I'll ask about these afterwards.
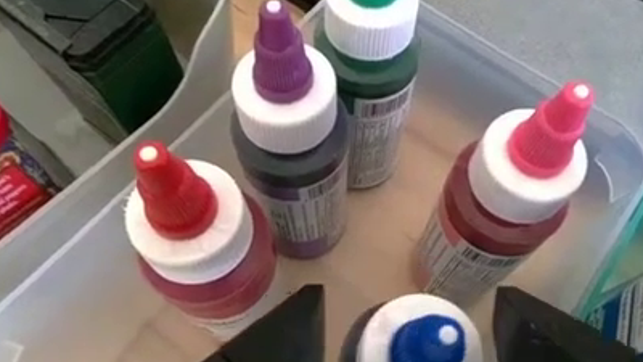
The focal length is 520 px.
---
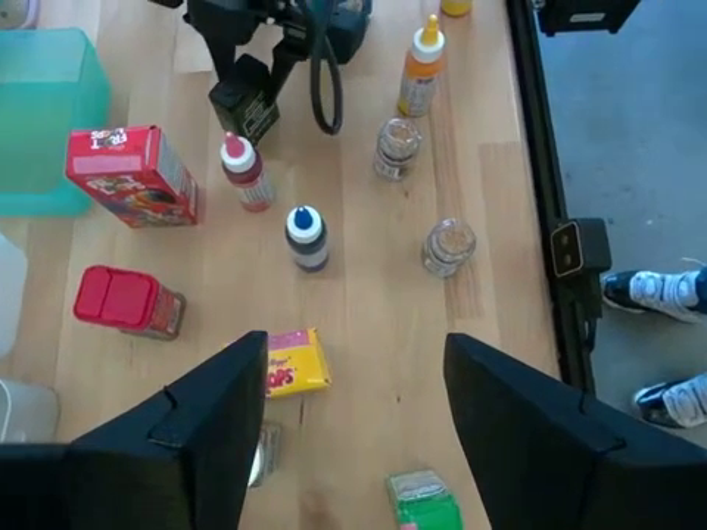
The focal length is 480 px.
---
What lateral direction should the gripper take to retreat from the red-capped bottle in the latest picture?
right
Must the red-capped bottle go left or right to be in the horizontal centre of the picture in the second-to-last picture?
left
